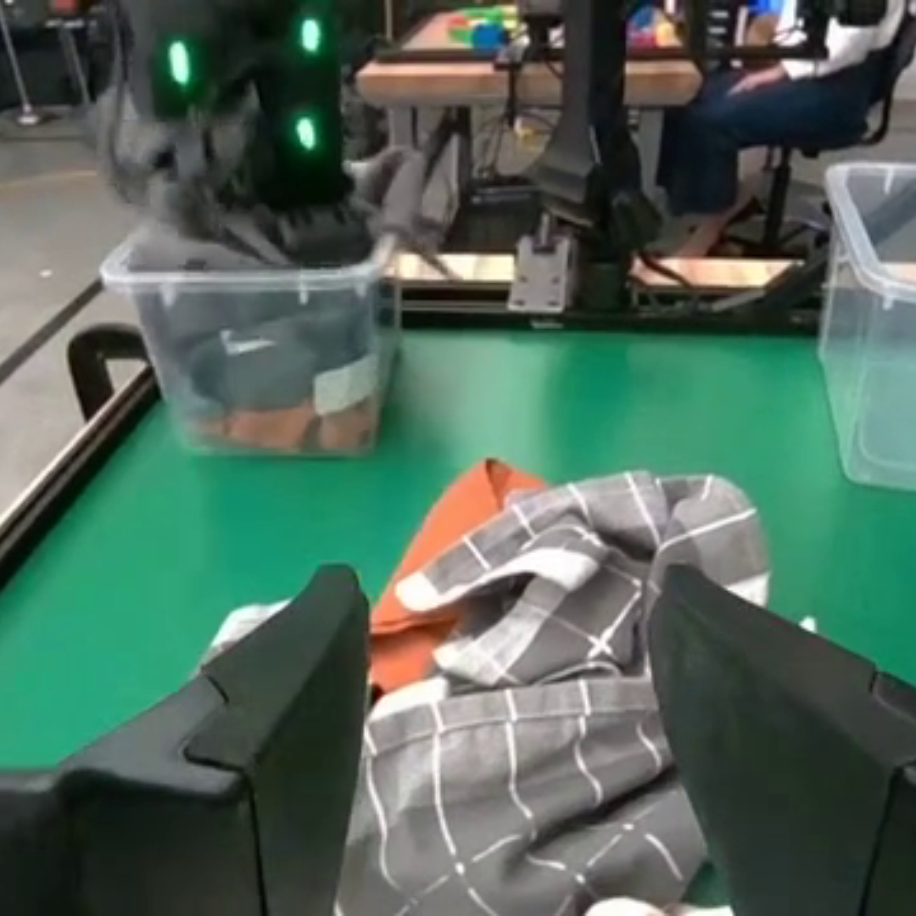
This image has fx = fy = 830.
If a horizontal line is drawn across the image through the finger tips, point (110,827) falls below it.
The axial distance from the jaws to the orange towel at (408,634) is 10 in.
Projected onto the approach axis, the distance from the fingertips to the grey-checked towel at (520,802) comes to 5 in.
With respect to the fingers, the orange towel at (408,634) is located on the left.
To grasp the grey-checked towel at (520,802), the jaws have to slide right.
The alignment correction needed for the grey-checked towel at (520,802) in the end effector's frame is 1 in right and 6 in down.
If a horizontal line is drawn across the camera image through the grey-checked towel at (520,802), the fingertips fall above it.
